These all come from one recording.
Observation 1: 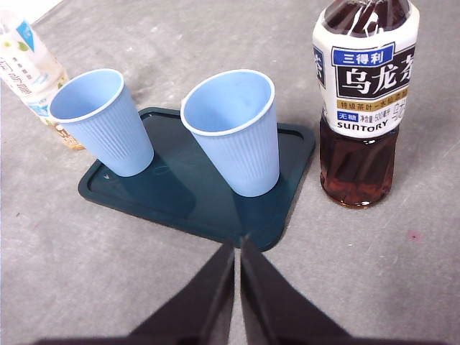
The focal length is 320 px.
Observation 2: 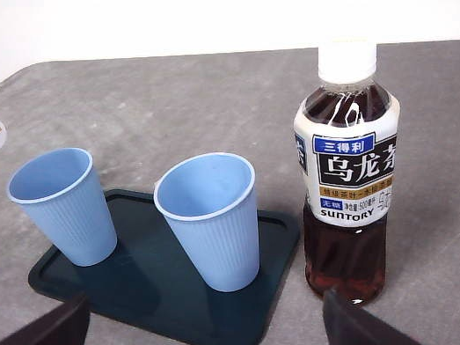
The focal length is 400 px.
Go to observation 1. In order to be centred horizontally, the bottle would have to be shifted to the right.
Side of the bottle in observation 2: right.
